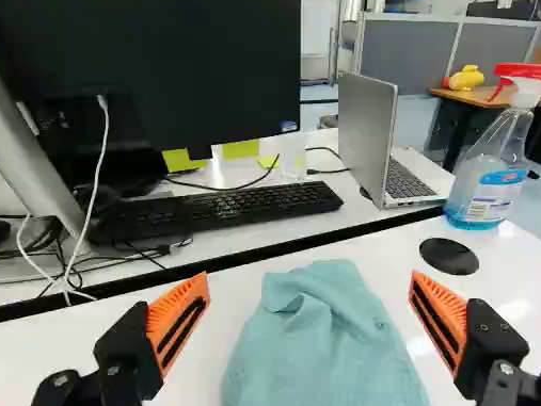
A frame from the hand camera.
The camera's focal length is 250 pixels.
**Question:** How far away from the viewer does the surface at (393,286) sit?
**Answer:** 0.339 metres from the camera.

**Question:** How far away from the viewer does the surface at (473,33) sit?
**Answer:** 1.727 metres from the camera.

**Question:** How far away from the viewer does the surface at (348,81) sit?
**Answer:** 0.568 metres from the camera.

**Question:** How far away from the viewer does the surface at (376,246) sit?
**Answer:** 0.414 metres from the camera.

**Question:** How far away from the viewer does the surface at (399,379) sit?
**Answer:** 0.218 metres from the camera.

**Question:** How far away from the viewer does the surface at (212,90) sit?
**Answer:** 0.435 metres from the camera.

